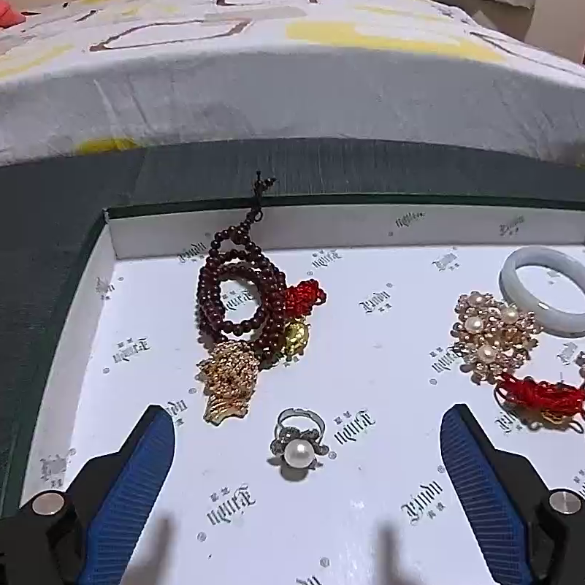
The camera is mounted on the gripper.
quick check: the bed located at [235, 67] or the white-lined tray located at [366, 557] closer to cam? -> the white-lined tray
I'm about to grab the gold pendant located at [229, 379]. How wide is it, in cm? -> 2.3 centimeters
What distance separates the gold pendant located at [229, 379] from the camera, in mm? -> 180 millimeters
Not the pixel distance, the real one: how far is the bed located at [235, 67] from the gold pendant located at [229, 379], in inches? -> 13.6 inches
